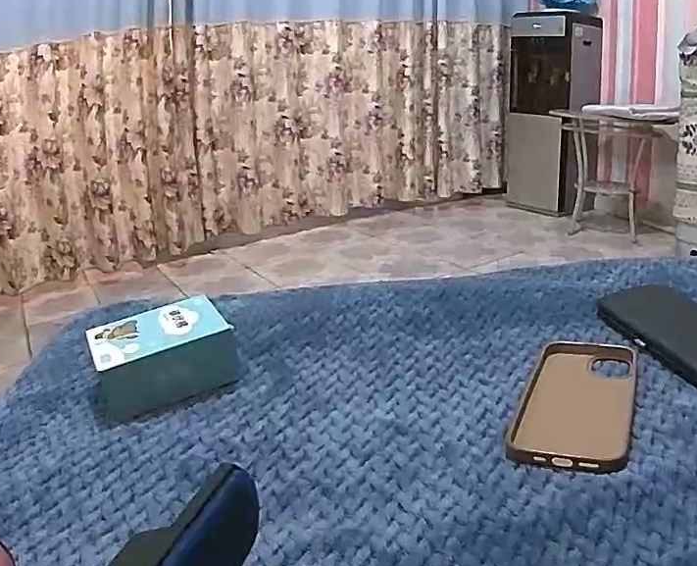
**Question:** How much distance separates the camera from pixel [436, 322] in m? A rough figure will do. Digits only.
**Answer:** 0.5

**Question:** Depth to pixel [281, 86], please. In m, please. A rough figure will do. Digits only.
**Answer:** 2.6

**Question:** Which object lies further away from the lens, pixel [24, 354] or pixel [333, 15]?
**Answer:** pixel [333, 15]

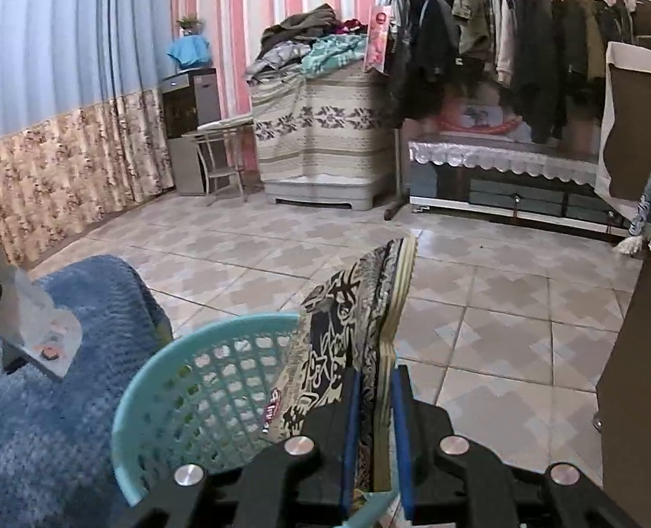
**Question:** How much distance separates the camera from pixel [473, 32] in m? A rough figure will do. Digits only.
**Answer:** 1.3

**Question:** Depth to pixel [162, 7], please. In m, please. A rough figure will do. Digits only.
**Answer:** 2.4

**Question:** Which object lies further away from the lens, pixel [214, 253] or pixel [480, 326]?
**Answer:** pixel [214, 253]

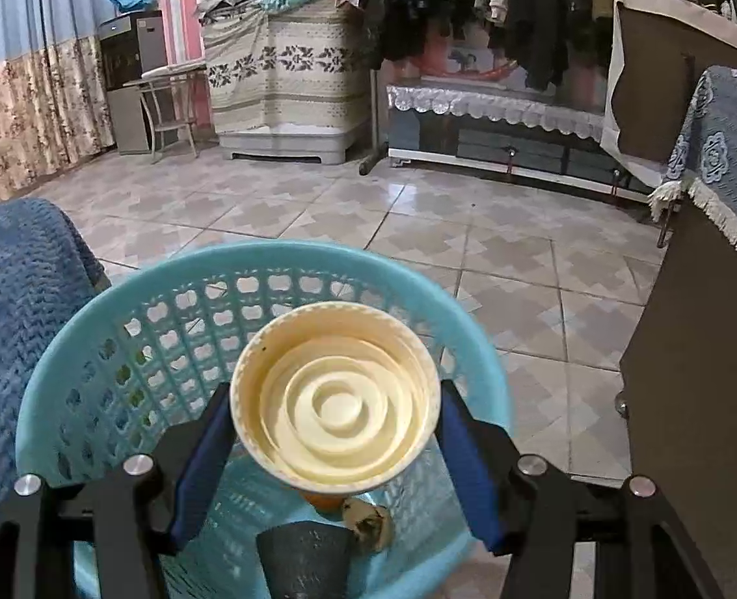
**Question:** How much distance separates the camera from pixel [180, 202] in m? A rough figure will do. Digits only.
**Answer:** 1.6

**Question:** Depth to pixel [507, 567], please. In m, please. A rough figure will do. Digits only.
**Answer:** 0.5

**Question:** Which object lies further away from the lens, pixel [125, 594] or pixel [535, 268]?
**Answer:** pixel [535, 268]

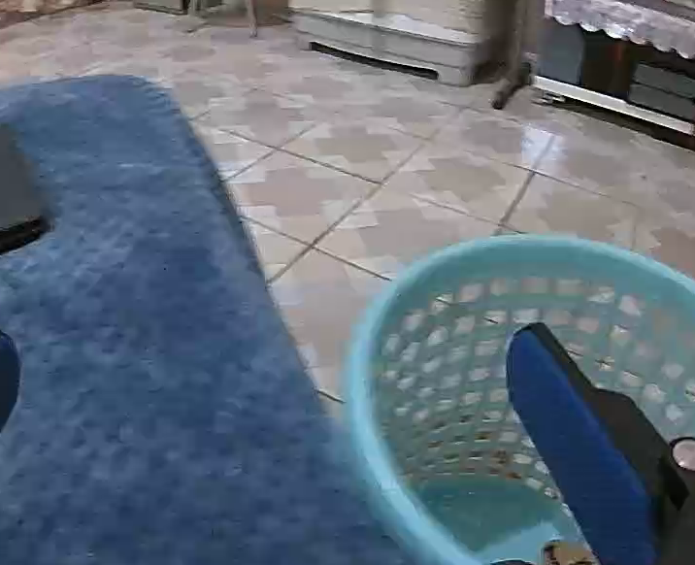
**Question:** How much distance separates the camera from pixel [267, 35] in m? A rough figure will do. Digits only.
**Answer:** 2.3

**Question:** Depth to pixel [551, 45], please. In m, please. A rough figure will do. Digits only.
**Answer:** 1.8

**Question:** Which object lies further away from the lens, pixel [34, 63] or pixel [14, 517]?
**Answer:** pixel [34, 63]

